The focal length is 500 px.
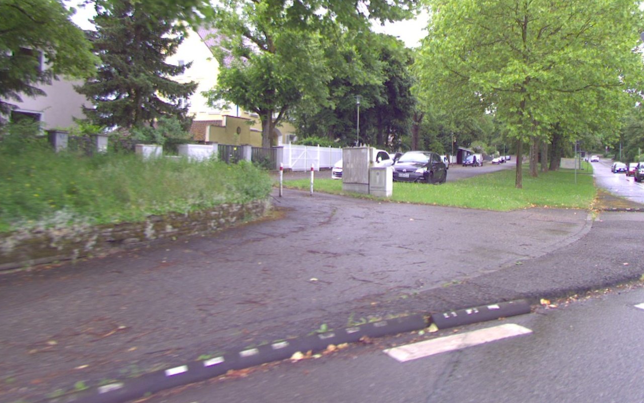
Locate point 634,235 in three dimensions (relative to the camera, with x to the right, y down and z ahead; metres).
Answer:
(5.77, 0.61, 8.92)

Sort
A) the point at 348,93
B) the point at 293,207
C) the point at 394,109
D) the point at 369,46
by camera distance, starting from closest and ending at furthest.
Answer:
1. the point at 369,46
2. the point at 293,207
3. the point at 348,93
4. the point at 394,109

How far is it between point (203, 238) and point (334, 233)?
223cm

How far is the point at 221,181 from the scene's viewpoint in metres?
9.67

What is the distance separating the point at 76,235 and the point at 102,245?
369 mm

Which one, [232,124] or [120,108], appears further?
[232,124]

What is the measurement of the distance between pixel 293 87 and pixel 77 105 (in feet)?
40.7

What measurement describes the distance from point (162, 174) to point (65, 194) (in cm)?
214

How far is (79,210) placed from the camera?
644cm

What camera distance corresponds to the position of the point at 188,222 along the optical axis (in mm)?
7789

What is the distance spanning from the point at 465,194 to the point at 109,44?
15.8 meters

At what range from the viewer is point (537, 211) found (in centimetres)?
1364

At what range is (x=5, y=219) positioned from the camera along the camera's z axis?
5.88m

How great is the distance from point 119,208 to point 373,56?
4426 mm

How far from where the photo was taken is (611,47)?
54.7 feet

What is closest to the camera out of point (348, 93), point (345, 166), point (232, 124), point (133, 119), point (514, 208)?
point (514, 208)

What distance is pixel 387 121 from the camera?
55.9 metres

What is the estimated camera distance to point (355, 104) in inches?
1500

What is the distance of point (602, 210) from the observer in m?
15.4

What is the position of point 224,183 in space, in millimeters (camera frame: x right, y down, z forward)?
(-1871, -350, 9801)

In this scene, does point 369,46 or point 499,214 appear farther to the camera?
point 499,214

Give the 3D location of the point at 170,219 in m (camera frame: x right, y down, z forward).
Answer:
(-2.19, 0.24, 7.49)

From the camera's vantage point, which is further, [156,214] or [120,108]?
[120,108]
